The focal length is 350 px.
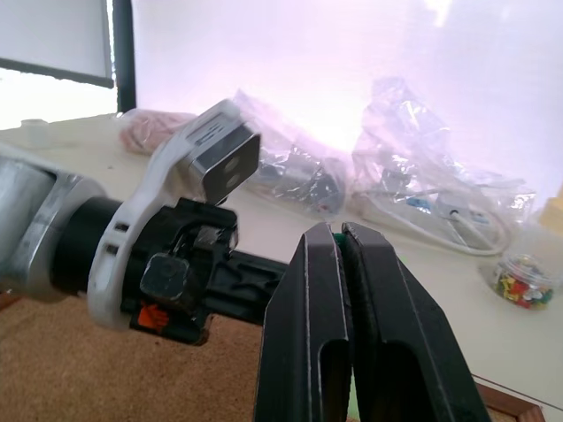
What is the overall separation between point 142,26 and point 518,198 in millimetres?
851

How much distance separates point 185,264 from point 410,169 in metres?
0.39

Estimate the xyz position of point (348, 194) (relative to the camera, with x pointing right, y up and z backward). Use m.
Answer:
(0.094, 0.024, -0.493)

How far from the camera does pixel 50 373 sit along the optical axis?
0.21m

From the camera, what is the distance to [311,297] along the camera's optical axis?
65mm

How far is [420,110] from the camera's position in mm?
469

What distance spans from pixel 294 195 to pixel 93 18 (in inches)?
32.18

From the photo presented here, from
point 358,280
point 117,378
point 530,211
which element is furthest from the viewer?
point 530,211

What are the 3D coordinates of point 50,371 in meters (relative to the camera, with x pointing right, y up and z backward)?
(-0.145, -0.101, -0.216)

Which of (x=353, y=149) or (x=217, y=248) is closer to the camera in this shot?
(x=217, y=248)

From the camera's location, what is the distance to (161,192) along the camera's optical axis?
0.15 m

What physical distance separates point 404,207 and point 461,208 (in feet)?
0.23

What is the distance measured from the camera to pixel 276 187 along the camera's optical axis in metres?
0.49

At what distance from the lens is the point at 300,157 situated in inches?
19.69

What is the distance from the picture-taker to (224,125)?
165mm

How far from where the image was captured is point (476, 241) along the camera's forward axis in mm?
441

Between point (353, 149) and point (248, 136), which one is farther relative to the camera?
point (353, 149)

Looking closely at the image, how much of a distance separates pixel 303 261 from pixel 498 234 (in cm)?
44.8

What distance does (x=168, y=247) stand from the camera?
5.36 inches

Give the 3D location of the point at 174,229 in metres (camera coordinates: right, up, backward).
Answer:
(-0.043, -0.007, -0.141)

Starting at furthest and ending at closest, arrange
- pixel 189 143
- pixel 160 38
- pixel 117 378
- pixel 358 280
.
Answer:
pixel 160 38
pixel 117 378
pixel 189 143
pixel 358 280

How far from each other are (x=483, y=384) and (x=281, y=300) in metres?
0.28

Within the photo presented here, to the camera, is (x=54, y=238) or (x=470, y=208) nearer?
(x=54, y=238)
